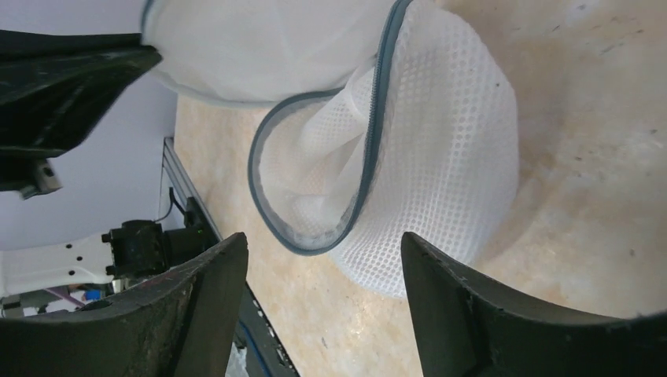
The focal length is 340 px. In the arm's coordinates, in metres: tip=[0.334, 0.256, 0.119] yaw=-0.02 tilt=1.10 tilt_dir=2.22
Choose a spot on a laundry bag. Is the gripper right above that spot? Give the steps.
Laundry bag: at (383, 161)
Where the gripper would land: (408, 222)
Gap right in the picture ≈ 0.000 m
Gap up in the picture ≈ 0.033 m
Picture right, in the arm's axes = (cos(yaw), sin(yaw)) = (cos(-0.02), sin(-0.02)) = (1.000, -0.020)
Picture up, in the arm's axes = (-sin(yaw), cos(yaw)) = (0.020, 1.000)
Move = gap right · picture right + gap up · picture up = 0.000 · (1.000, -0.020) + 0.033 · (0.020, 1.000) = (0.001, 0.033) m
Goal = tip + move = (0.334, 0.256) + (0.001, 0.033) = (0.335, 0.289) m
Length of the move = √(0.001² + 0.033²) = 0.033 m
Lined up (within 0.02 m)? 0.033 ≥ 0.02, so no
